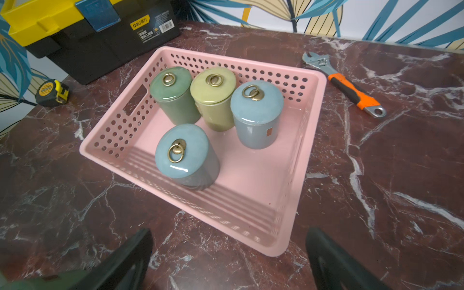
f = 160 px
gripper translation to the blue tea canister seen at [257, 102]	4 cm to the right, 3 cm up and 17 cm forward
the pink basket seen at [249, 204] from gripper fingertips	18 cm
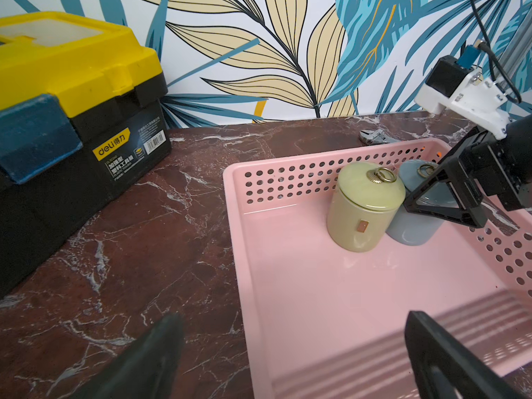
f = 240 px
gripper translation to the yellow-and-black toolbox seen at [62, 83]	23 cm to the left, 7 cm up and 19 cm forward
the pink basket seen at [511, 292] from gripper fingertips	35 cm
